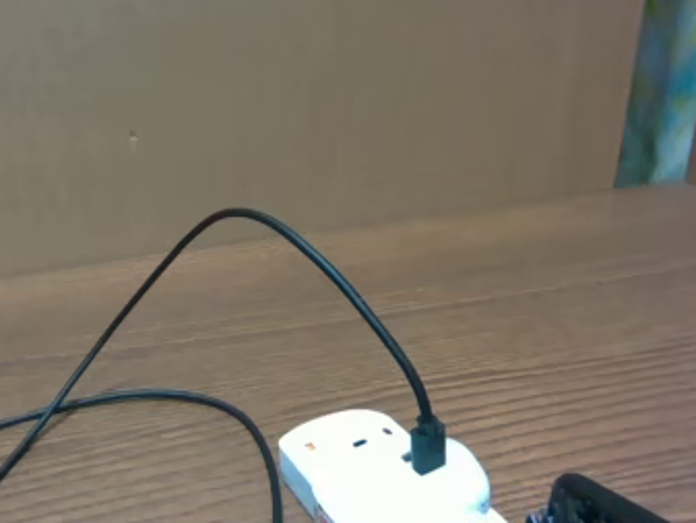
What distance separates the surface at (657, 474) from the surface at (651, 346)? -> 12.3cm.
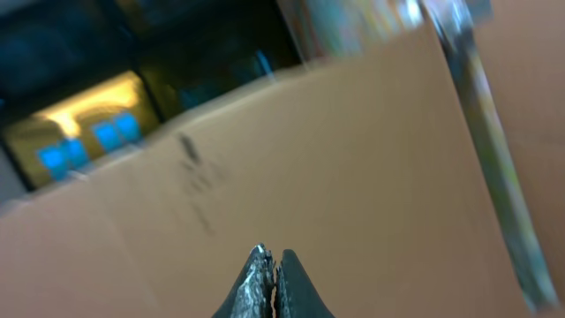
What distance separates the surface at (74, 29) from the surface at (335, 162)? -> 271.5cm.
